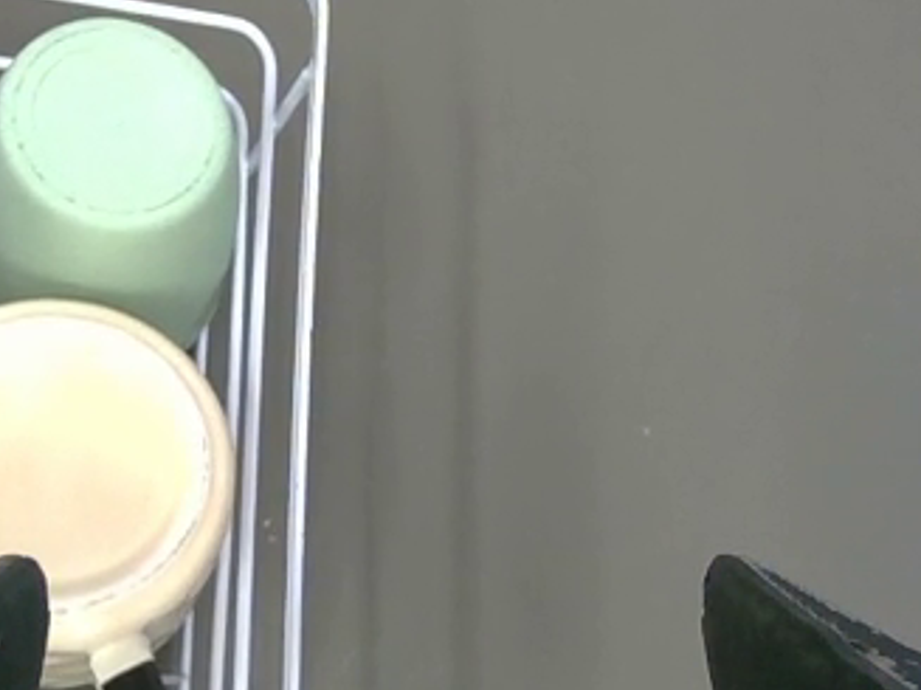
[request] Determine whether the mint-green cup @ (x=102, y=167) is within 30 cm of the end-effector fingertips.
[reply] Yes.
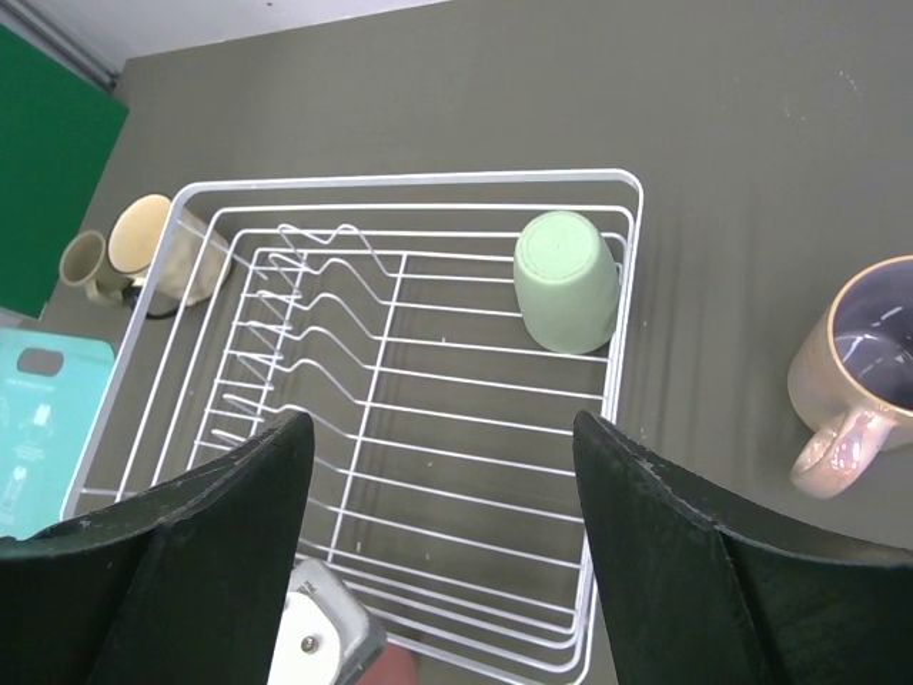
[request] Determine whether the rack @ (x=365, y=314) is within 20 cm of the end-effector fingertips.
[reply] No.
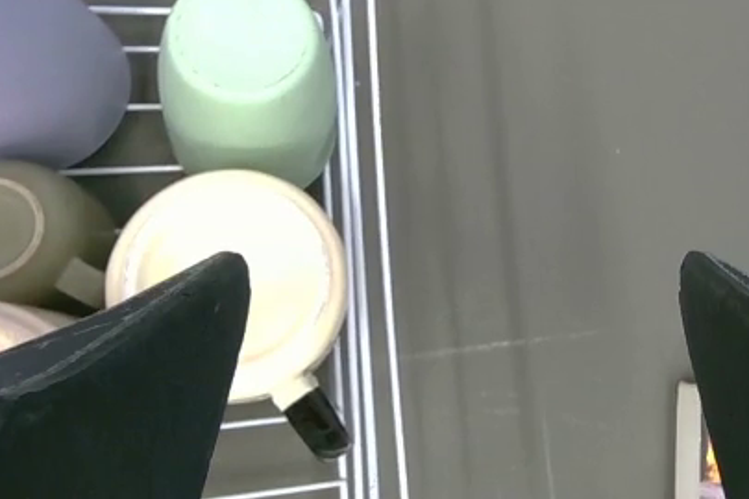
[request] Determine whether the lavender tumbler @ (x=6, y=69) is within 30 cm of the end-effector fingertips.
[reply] Yes.
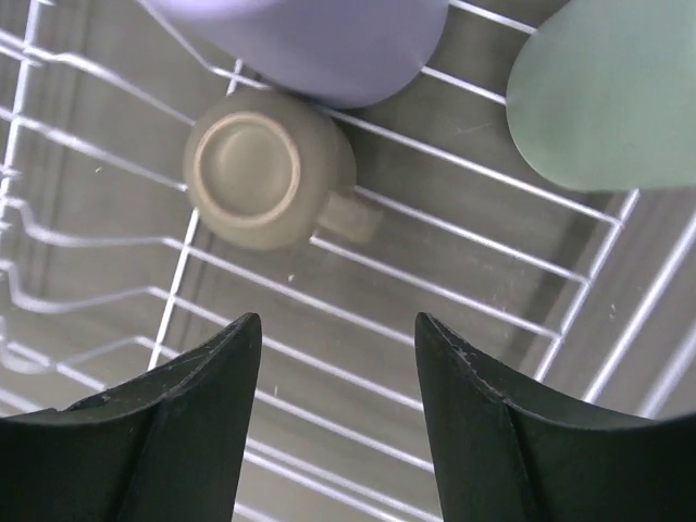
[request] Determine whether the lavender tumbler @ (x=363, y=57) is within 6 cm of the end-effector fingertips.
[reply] No.
